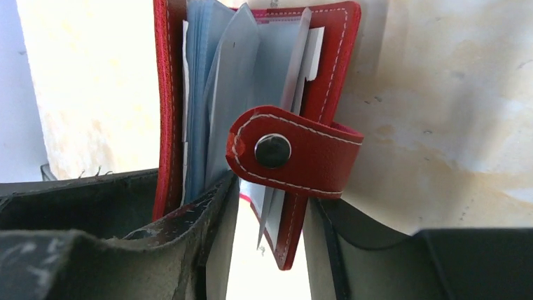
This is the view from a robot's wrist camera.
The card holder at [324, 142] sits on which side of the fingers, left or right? right
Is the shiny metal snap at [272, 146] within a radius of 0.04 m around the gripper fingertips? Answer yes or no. No
